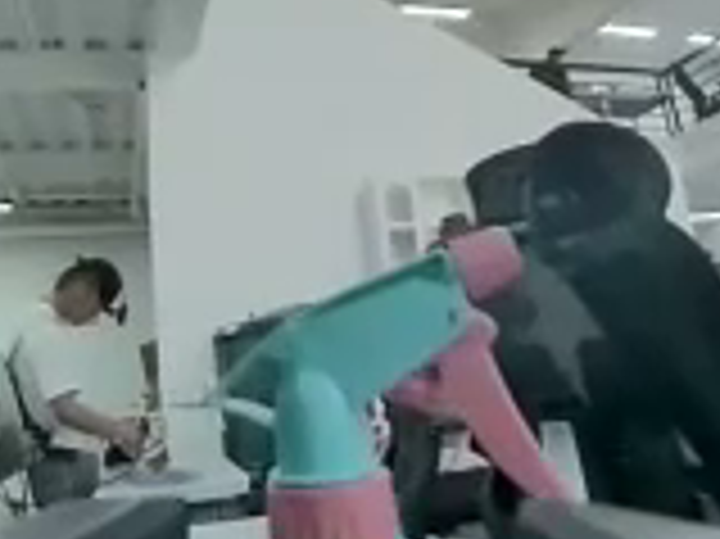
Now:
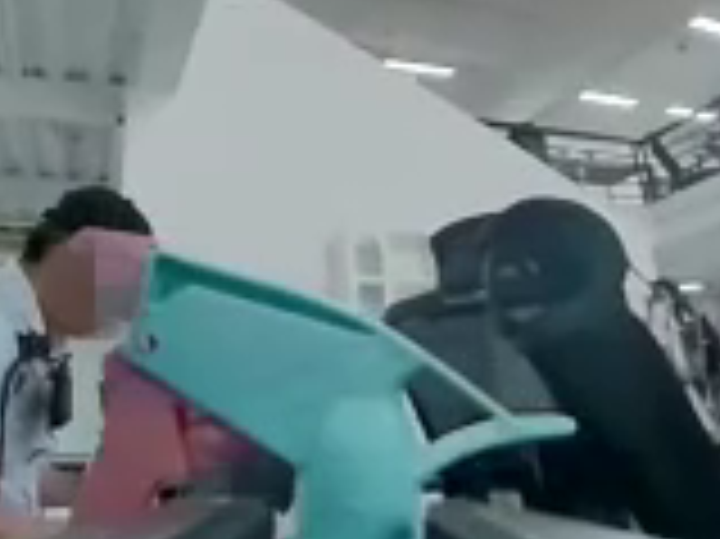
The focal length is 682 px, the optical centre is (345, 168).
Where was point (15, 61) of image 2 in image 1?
[33, 34]
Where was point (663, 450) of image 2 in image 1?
[719, 372]
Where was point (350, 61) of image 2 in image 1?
[367, 9]
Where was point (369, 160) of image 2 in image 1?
[393, 107]
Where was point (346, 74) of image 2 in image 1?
[364, 23]
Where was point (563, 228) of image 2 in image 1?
[601, 154]
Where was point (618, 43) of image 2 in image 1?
out of view
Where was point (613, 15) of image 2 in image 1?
out of view
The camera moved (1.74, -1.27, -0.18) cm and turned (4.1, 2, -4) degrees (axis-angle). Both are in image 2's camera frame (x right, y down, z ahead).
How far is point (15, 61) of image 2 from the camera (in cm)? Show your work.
Match in image 1: (33, 34)
Lens distortion: too large to triangulate
Estimated depth ≈ 342.5 cm
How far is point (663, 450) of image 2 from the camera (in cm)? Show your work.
Match in image 1: (719, 372)
Lens distortion: too large to triangulate
Estimated depth ≈ 67.1 cm
